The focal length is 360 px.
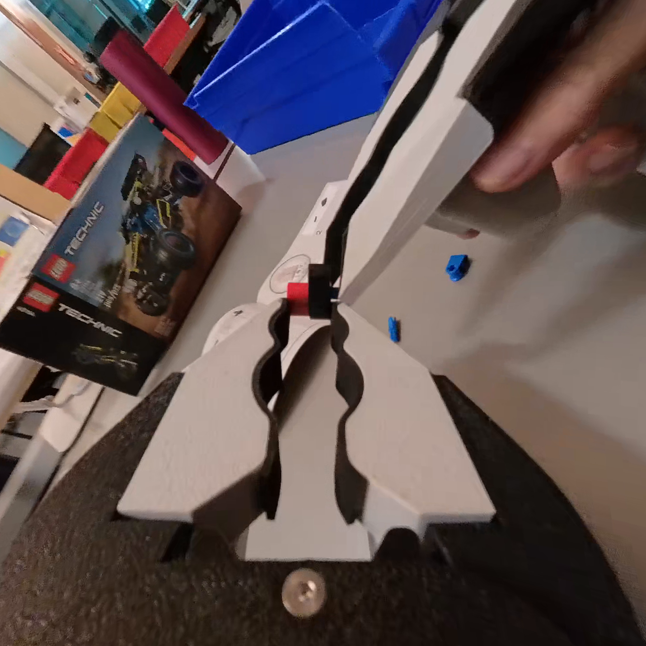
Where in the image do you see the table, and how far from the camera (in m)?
(578,378), 0.154 m

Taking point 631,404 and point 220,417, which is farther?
point 631,404

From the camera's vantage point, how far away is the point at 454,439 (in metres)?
0.078

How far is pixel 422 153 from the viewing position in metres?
0.106

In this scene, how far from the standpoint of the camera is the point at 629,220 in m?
0.175

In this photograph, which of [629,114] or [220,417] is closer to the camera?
[220,417]

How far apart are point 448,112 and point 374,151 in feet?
0.152

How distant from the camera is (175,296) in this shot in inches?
15.74

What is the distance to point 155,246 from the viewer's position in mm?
381

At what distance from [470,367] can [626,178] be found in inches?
4.59

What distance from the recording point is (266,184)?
455 millimetres

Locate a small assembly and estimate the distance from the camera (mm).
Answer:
(312,296), 131 mm

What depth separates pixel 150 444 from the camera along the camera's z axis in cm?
7.3

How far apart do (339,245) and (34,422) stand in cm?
316.5

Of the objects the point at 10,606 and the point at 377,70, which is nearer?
the point at 10,606

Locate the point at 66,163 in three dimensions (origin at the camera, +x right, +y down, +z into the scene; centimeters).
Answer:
(-108.7, -66.8, 152.7)

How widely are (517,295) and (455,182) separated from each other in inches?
4.08

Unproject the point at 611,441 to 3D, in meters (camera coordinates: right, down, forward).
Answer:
(0.106, 0.044, 0.137)

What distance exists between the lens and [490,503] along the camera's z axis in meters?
0.065
